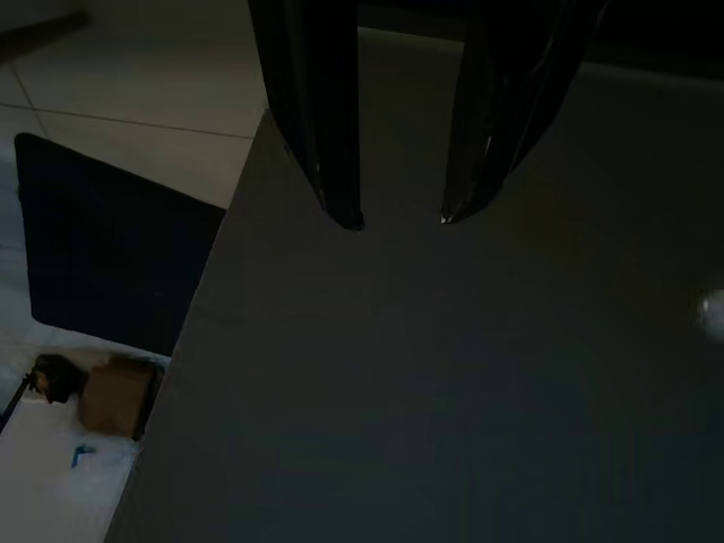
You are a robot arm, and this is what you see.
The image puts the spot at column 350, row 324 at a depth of 0.353 meters.
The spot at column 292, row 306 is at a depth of 0.358 meters.
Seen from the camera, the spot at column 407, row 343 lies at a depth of 0.348 meters.
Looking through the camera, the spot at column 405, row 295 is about 0.374 meters away.
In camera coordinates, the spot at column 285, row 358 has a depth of 0.332 meters.
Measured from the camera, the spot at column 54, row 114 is 0.900 meters away.
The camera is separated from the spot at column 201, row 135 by 0.912 meters.
